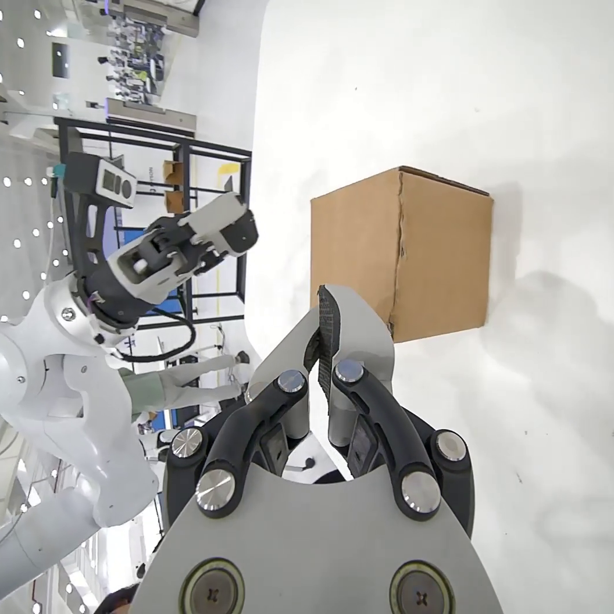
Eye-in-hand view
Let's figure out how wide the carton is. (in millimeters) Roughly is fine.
114 millimetres
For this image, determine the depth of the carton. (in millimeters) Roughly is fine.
134 millimetres
